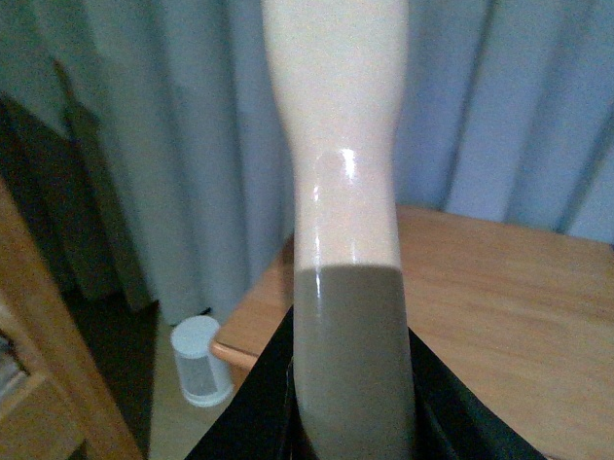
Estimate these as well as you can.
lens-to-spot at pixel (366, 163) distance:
3.3 inches
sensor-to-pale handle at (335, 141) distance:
3.3 inches
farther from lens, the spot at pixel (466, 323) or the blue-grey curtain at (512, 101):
the blue-grey curtain at (512, 101)
